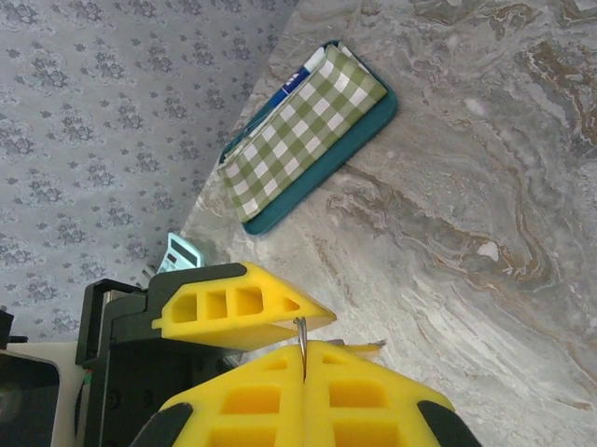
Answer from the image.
Input: what depth is the spot at (187, 351) at
[a] 9.7 cm
[b] 26.0 cm
[c] 42.4 cm
[d] 15.9 cm
Output: [d] 15.9 cm
Input: Estimate the distance from the camera to the spot at (401, 211).
[a] 73.8 cm
[b] 45.2 cm
Output: [b] 45.2 cm
Input: Measure the straight-line distance from the spot at (187, 351) to the spot at (401, 211).
[a] 34.9 cm
[b] 15.1 cm
[c] 23.0 cm
Output: [a] 34.9 cm
Input: Tell me if the spot at (269, 152) is farther away than the spot at (433, 67).
[a] No
[b] Yes
Output: [b] Yes
Input: How far is the spot at (453, 250) from me, looking through this camera?
[a] 81.3 cm
[b] 57.1 cm
[c] 40.1 cm
Output: [c] 40.1 cm
Input: The spot at (543, 136) or the spot at (410, 138), which one's closer?
[a] the spot at (410, 138)
[b] the spot at (543, 136)
Output: [b] the spot at (543, 136)
